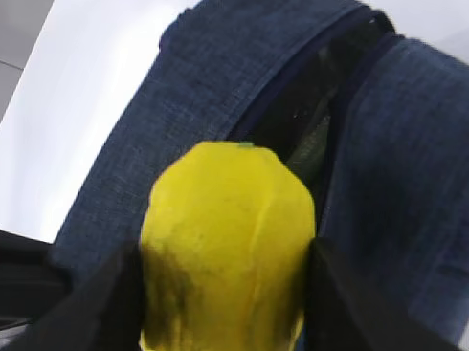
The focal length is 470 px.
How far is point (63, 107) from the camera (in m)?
0.558
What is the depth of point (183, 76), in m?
0.166
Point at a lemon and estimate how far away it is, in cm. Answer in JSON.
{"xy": [229, 268], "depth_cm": 10.1}
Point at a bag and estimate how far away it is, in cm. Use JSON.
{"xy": [435, 153], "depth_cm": 14.1}
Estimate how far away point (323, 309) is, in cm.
9.7
